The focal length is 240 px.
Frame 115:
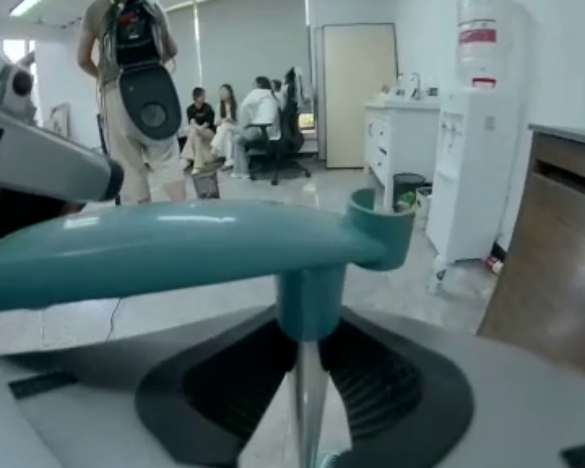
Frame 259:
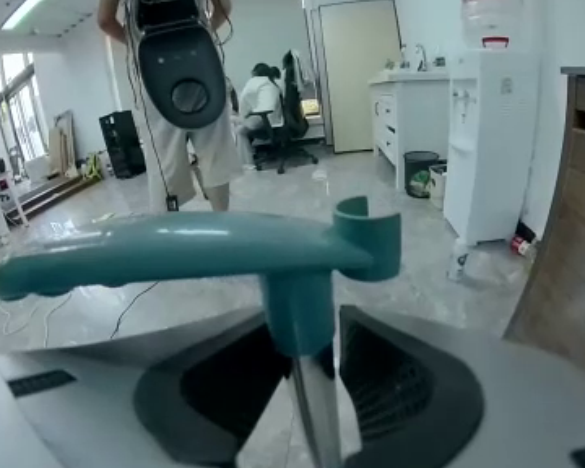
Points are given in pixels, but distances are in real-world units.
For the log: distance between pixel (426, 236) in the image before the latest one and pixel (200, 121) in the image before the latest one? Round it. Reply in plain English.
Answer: The distance separating pixel (426, 236) in the image before the latest one and pixel (200, 121) in the image before the latest one is roughly 3.4 m.
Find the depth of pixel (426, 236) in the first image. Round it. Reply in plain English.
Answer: The depth at pixel (426, 236) in the first image is 1.4 m.
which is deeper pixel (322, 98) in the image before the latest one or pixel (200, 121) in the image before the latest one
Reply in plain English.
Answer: Comparing pixel (322, 98) in the image before the latest one with pixel (200, 121) in the image before the latest one, the object at greater depth is pixel (200, 121) in the image before the latest one.
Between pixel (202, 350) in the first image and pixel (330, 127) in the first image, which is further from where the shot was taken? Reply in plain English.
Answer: Looking at pixel (330, 127) in the first image and pixel (202, 350) in the first image, the one further back is pixel (330, 127) in the first image.
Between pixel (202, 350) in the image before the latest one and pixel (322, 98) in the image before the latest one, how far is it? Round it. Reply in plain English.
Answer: The segment joining pixel (322, 98) in the image before the latest one and pixel (202, 350) in the image before the latest one has a length of 3.3 m.
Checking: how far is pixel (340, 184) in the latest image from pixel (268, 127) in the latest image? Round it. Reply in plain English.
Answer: Going straight from pixel (340, 184) in the latest image to pixel (268, 127) in the latest image covers 1.0 m.
